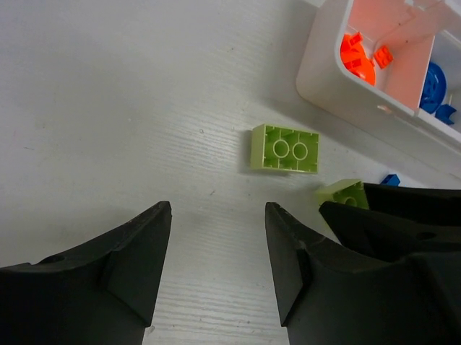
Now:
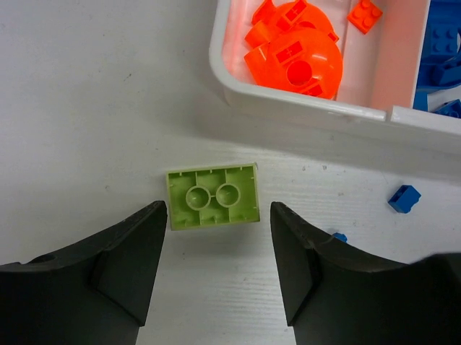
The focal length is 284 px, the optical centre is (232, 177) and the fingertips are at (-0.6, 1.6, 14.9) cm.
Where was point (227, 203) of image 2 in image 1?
[298, 157]
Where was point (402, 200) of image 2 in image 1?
[390, 182]
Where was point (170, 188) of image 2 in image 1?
[265, 136]
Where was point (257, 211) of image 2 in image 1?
[317, 167]
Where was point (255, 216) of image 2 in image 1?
[314, 170]
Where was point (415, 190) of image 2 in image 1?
[398, 178]
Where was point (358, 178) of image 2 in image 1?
[365, 163]
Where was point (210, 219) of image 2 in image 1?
[285, 166]
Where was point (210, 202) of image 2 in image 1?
[288, 153]
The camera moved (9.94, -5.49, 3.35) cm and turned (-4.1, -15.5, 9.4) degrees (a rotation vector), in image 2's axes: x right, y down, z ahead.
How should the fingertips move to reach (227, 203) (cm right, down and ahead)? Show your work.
Match in image 1: (298, 157)
Lens distortion: small
Corrected for the turn = (298, 157) rotated by (4.1, 15.5, -9.4) degrees = (381, 115)
Shift in x = 381 - 227 = 154 px
Pixels from centre = 381 - 232 = 149 px
Depth = (focal length * move right - pixels from centre * move ahead) / shift = (284 * 9.94 - 149 * 3.35) / 154 = (2822.96 - 499.15) / 154 = 2323.81 / 154 = 15.1 cm
Right of the camera = (x - centre x) * depth / focal length = (227 - 232) * 15.1 / 284 = -0.3 cm
Down from the camera = (y - centre y) * depth / focal length = (203 - 177) * 15.1 / 284 = 1.4 cm
From the fingertips = (right, down, depth) - fingertips = (-0.3, 1.4, 15.1) - (-0.6, 1.6, 14.9) = (0.3, -0.2, 0.2) cm
If I closed now, would that point be between the fingertips? yes
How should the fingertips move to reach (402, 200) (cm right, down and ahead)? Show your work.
Match in image 1: (390, 182)
Lens distortion: small
Corrected for the turn = (390, 182) rotated by (4.1, 15.5, -9.4) degrees = (509, 121)
Shift in x = 509 - 402 = 107 px
Pixels from centre = 509 - 232 = 277 px
Depth = (focal length * move right - pixels from centre * move ahead) / shift = (284 * 9.94 - 277 * 3.35) / 107 = (2822.96 - 927.95) / 107 = 1895.01 / 107 = 17.7 cm
Right of the camera = (x - centre x) * depth / focal length = (402 - 232) * 17.7 / 284 = 10.6 cm
Down from the camera = (y - centre y) * depth / focal length = (200 - 177) * 17.7 / 284 = 1.4 cm
From the fingertips = (right, down, depth) - fingertips = (10.6, 1.4, 17.7) - (-0.6, 1.6, 14.9) = (11.2, -0.2, 2.8) cm
If I closed now, would that point be between the fingertips? no
